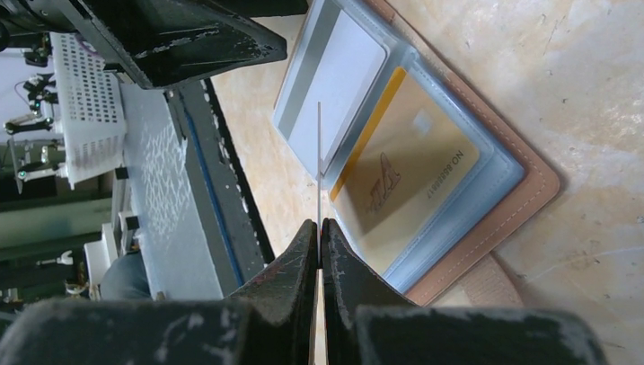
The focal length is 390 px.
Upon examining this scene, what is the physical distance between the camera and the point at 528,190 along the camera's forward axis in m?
0.131

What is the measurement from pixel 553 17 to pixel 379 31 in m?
0.068

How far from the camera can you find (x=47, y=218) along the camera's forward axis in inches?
187.34

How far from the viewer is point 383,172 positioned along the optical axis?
0.176m

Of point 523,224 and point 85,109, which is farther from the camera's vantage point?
point 85,109

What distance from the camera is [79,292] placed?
102.4 cm

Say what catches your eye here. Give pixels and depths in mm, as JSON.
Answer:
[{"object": "holder", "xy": [500, 214], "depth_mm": 141}]

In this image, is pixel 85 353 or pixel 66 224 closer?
pixel 85 353

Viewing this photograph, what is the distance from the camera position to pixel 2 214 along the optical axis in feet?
14.964

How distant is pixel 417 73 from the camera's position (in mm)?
153

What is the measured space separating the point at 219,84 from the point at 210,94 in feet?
0.102

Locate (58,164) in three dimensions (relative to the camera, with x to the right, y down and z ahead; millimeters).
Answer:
(-2132, -143, 3173)

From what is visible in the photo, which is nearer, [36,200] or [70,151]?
[70,151]

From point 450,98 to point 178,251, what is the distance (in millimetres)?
500

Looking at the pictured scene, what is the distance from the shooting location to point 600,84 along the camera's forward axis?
0.110 meters

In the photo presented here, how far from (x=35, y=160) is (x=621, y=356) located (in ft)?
13.208

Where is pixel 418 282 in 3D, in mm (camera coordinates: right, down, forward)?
(44, 46, 177)

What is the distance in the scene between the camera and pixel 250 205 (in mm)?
341
